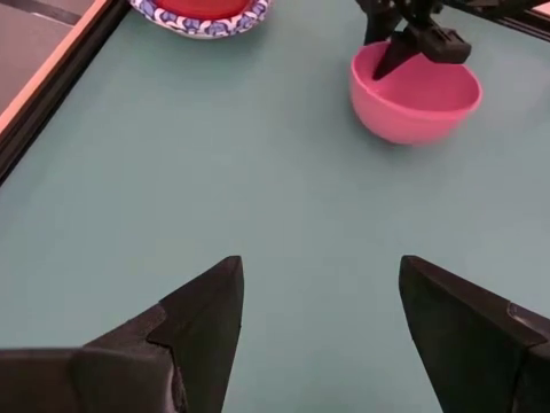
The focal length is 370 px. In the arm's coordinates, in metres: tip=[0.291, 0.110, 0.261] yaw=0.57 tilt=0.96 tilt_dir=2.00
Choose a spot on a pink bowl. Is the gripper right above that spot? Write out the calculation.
Pink bowl: pixel (425, 86)
Where the gripper would land: (244, 396)
Offset right in the image ≈ 0.199 m
Offset up in the image ≈ 0.343 m
Image right, in the arm's axes = (cos(yaw), sin(yaw)) = (cos(0.57), sin(0.57)) = (0.842, 0.540)
Image up, in the arm's axes = (-sin(yaw), cos(yaw)) = (-0.540, 0.842)
Move = offset right × image right + offset up × image up = 0.199 × (0.842, 0.540) + 0.343 × (-0.540, 0.842) = (-0.018, 0.396) m
Target = tip + move = (0.291, 0.110) + (-0.018, 0.396) = (0.273, 0.506) m
Length of the move = √((-0.018)² + 0.396²) = 0.396 m
Lined up (within 0.02 m)? 0.396 ≥ 0.02, so no
